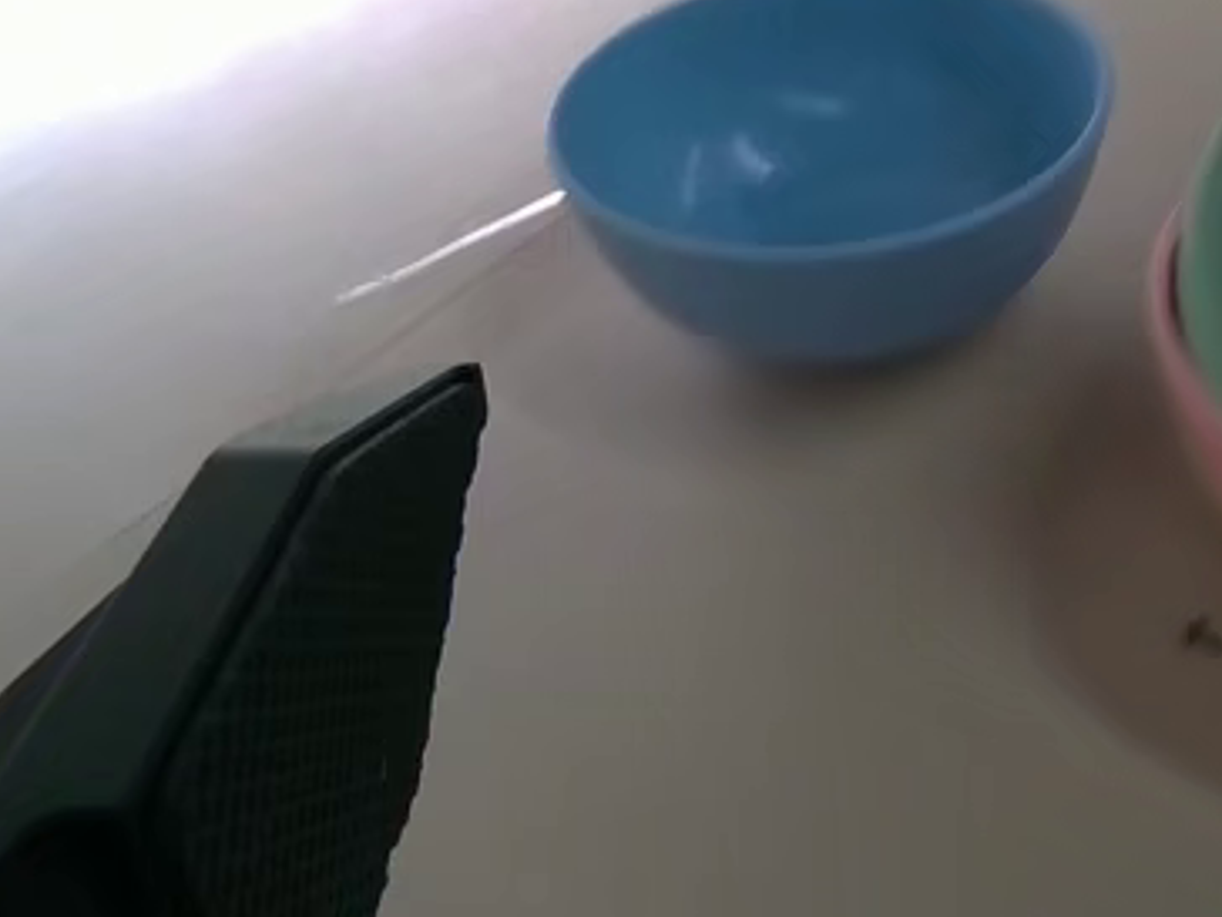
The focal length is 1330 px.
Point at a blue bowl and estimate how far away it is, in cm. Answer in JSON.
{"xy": [824, 162], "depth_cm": 35.1}
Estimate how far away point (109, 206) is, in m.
0.440
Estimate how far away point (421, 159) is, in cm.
43.2
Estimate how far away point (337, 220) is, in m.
0.412
